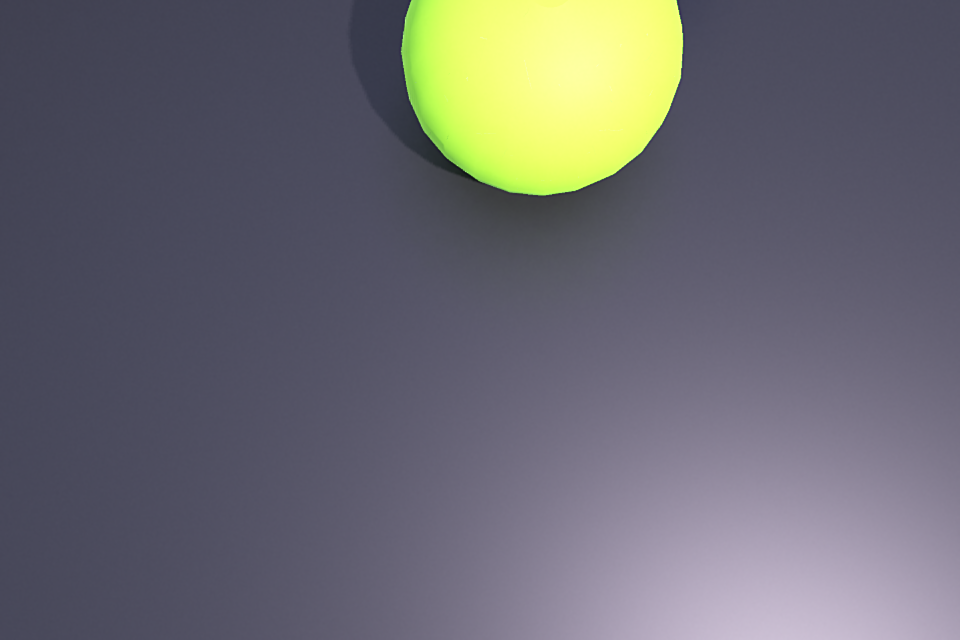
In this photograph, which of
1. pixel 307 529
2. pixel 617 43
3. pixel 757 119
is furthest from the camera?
pixel 757 119

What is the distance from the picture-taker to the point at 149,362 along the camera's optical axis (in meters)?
0.283

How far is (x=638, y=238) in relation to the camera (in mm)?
289

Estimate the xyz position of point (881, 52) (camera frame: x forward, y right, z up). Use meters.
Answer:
(0.300, 0.137, 0.092)

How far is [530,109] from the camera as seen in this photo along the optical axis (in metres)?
0.228

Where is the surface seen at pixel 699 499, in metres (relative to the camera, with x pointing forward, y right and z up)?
(0.275, 0.069, -0.056)

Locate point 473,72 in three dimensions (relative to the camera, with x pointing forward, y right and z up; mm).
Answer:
(228, -2, 64)

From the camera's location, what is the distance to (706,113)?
297 mm

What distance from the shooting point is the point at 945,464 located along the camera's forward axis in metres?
0.276

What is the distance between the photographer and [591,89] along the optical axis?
226 mm

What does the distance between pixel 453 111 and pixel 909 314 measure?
0.537 ft

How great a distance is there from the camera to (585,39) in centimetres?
22.2

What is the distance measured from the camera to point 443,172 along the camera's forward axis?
29.4cm

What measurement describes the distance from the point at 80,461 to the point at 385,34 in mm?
173

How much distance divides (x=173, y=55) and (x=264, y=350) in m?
0.108

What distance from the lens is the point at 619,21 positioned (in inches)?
8.85

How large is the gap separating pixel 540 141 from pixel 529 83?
0.016 metres

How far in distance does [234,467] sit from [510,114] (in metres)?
0.141

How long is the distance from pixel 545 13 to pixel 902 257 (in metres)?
0.150

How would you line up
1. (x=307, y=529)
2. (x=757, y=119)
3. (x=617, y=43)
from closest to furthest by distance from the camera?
(x=617, y=43), (x=307, y=529), (x=757, y=119)

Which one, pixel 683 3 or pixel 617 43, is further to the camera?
pixel 683 3

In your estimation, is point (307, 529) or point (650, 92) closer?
point (650, 92)

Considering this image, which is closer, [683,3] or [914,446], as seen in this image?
[914,446]
